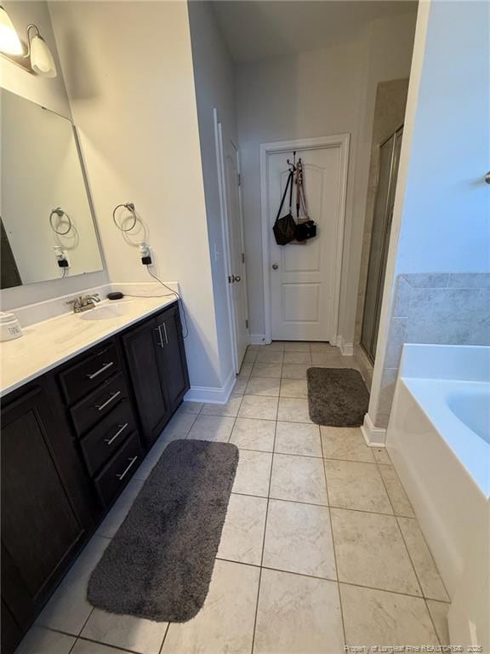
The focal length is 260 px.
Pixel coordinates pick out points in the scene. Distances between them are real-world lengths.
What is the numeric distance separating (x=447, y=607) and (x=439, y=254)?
1.41 meters

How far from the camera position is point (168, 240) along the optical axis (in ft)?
5.76

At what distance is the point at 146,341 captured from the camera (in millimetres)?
1502

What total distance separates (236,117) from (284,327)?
2.19 meters

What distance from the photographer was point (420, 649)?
32.9 inches

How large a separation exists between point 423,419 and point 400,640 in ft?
2.49

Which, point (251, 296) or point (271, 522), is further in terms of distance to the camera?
point (251, 296)

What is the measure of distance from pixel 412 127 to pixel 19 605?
2.29 metres

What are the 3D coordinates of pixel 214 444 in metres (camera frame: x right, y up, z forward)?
(-0.20, -0.77, 1.69)

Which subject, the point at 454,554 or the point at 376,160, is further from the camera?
the point at 376,160

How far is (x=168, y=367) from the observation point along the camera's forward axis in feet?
5.79

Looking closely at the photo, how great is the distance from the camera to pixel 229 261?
217cm

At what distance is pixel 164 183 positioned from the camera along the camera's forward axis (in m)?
1.65

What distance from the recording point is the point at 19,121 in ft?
4.46

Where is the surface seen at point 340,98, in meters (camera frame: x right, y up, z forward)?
(0.86, 2.05, 2.32)

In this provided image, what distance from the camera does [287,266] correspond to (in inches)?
113

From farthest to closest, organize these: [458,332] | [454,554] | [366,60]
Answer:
[366,60]
[458,332]
[454,554]

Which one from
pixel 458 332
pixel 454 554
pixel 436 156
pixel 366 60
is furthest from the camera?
pixel 366 60

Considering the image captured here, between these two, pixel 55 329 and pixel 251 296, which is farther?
pixel 251 296

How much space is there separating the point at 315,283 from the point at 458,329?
166 centimetres

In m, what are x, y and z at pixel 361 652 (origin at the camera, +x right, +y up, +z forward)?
(0.38, -1.05, 0.84)

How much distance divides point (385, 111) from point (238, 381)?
260 cm

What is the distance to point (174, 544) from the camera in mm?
1145
